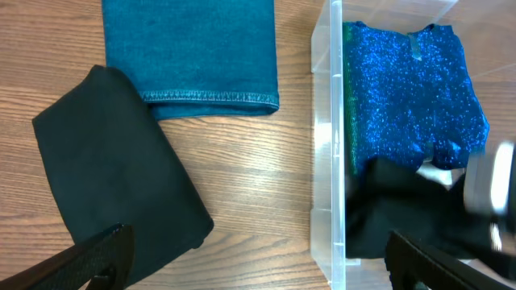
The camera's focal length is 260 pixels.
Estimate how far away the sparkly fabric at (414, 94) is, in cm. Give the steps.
True size ≈ 19.5 cm
Edges: (411, 33), (419, 166)
Size in pixels = sqrt((419 - 411)^2 + (166 - 33)^2) = 133 px
Distance = focal length * true size / size in pixels = 260 * 19.5 / 133 = 38.1 cm
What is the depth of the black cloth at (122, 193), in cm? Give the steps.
True size ≈ 22.5 cm
Edges: (65, 94), (164, 265)
Size in pixels = sqrt((164 - 65)^2 + (265 - 94)^2) = 198 px
Distance = focal length * true size / size in pixels = 260 * 22.5 / 198 = 29.5 cm
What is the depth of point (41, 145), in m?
0.305
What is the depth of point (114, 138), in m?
0.293
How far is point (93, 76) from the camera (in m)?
0.279
